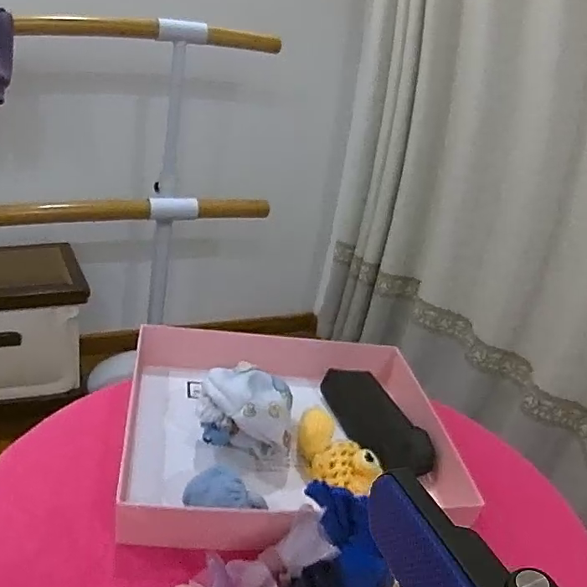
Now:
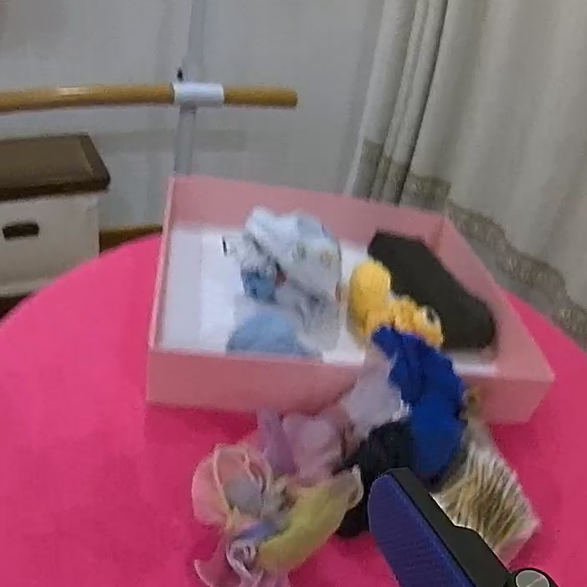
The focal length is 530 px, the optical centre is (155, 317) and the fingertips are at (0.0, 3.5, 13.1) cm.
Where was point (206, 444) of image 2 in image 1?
[164, 581]
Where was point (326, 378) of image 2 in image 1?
[267, 525]
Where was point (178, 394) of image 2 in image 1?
[142, 538]
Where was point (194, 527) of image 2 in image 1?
out of view
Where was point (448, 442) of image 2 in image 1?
[374, 575]
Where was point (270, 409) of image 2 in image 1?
[217, 553]
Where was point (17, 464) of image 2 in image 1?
out of view
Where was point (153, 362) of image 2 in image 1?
[120, 512]
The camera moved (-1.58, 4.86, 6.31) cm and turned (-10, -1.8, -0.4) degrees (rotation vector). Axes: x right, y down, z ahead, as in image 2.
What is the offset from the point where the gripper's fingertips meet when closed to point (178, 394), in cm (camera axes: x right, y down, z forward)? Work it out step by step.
Same point in image 1: (142, 538)
Lens distortion: too large to triangulate
Depth ~ 37.6 cm
Right of the camera = (x - centre x) * depth / focal length = (178 - 155) * 37.6 / 530 = 1.6 cm
Down from the camera = (y - centre y) * depth / focal length = (394 - 317) * 37.6 / 530 = 5.5 cm
From the fingertips = (right, down, depth) - fingertips = (1.6, 5.5, 37.6) - (0.0, 3.5, 13.1) = (1.6, 2.0, 24.5) cm
If I closed now, would that point be between the fingertips? no
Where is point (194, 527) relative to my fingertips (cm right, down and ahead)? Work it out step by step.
Same point in image 1: out of view, so can't triangulate
Depth ~ 31.0 cm
Right of the camera ~ 2.4 cm
Down from the camera ~ 13.0 cm
From the fingertips = (right, down, depth) - fingertips = (2.4, 13.0, 31.0) - (0.0, 3.5, 13.1) = (2.4, 9.5, 17.9) cm
If I closed now, would that point be between the fingertips? no
